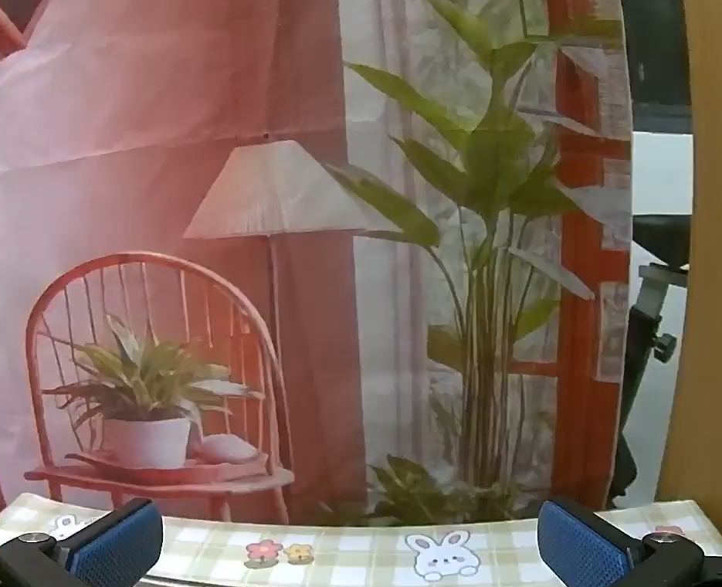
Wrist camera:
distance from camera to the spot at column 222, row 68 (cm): 77.9
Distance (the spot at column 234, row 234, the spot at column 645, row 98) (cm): 107.4
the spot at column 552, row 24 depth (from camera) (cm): 75.5
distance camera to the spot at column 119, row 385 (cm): 87.3
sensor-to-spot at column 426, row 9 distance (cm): 75.6
